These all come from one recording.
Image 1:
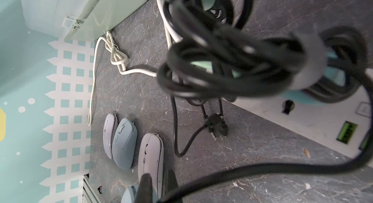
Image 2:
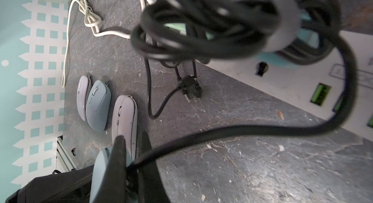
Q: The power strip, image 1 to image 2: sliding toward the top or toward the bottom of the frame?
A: toward the top
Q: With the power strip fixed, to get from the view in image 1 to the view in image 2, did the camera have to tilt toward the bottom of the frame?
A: yes
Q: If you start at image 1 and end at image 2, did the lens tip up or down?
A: down
